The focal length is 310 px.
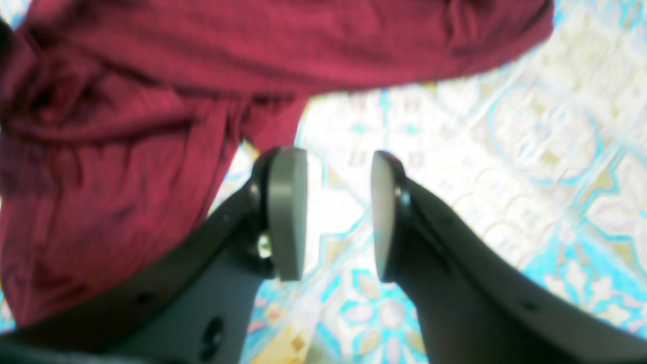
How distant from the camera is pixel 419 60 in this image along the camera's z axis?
0.25 metres

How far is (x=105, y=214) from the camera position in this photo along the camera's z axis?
0.21 meters

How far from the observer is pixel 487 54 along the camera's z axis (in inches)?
10.07

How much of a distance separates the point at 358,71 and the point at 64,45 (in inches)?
8.96

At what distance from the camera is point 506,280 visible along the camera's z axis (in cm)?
5.9

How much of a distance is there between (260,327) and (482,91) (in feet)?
0.79

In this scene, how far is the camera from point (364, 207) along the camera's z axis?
0.703ft

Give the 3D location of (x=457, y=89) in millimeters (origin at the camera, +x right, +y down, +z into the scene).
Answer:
(109, -75, 249)

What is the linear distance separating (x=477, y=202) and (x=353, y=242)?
0.308 ft

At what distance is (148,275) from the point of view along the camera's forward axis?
0.211 feet

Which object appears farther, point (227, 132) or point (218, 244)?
point (227, 132)

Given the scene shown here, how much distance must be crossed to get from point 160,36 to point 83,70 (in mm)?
62

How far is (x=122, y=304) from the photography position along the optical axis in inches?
2.16

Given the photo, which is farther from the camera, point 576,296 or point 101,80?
point 101,80

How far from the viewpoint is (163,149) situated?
230 millimetres

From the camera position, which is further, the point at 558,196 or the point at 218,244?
the point at 558,196

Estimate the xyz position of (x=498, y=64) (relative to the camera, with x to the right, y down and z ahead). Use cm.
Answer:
(14.7, -9.9, 25.7)
